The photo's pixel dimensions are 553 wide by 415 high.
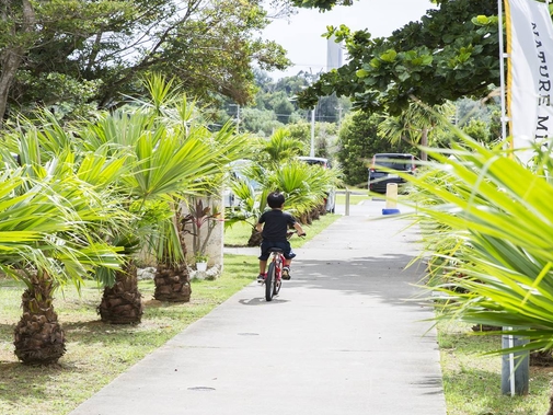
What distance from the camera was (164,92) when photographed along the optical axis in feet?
42.0

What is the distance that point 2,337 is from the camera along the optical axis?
10839mm

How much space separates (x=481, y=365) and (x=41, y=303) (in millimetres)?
4247

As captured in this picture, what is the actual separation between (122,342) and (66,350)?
1.00 metres

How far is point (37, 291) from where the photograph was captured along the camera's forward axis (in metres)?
9.12

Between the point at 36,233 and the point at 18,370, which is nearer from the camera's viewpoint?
the point at 36,233

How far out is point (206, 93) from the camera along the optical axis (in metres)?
23.1

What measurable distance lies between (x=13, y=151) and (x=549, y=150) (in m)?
7.55

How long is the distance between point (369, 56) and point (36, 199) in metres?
12.5

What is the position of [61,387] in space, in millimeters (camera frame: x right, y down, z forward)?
(-1794, 1502, 8313)

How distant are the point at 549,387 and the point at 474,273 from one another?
5177 mm

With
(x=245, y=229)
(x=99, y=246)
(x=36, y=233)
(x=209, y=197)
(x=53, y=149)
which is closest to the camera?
(x=36, y=233)

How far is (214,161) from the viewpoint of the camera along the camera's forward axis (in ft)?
41.3

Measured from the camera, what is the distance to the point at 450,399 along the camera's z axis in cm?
793

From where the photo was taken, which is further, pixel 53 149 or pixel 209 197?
pixel 209 197

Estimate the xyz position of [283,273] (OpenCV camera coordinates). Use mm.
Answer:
(98, 974, 14663)

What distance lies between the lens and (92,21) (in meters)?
18.4

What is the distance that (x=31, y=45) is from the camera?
710 inches

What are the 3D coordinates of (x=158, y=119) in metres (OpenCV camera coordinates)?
(-1.46, -1.08, 12.29)

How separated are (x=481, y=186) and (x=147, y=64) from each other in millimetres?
20074

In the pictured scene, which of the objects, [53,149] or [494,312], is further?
[53,149]

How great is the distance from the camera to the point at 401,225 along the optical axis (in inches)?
1337

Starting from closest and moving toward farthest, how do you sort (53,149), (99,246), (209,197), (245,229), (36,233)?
(36,233) → (99,246) → (53,149) → (209,197) → (245,229)
